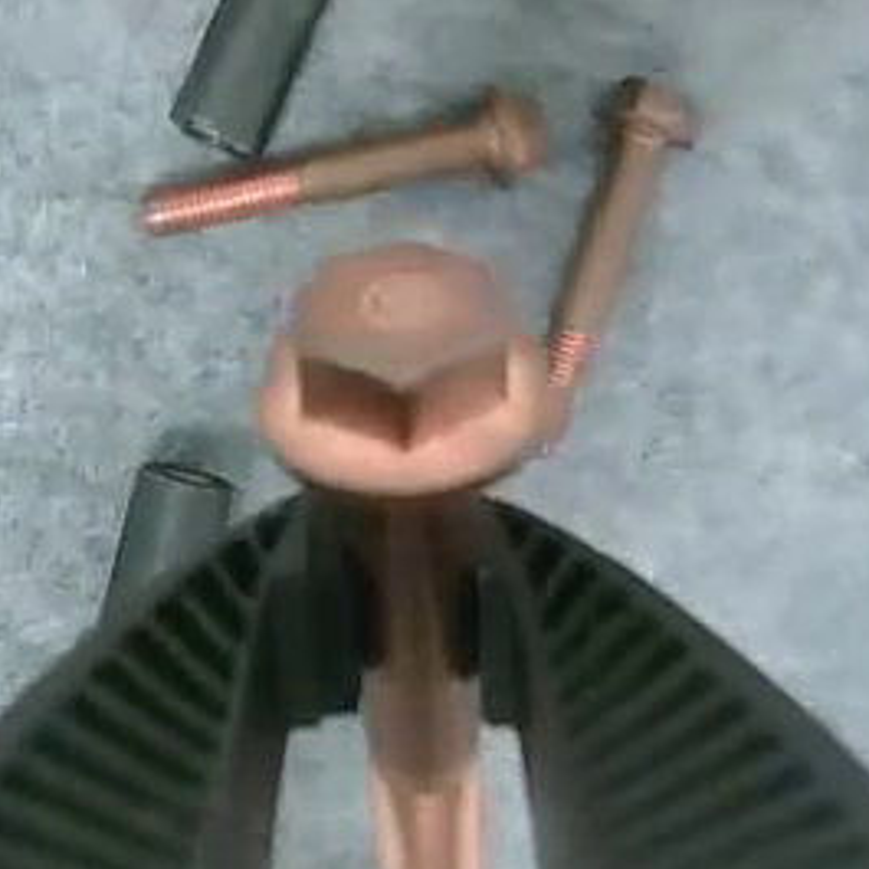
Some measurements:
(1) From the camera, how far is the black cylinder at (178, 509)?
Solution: 10.2 inches
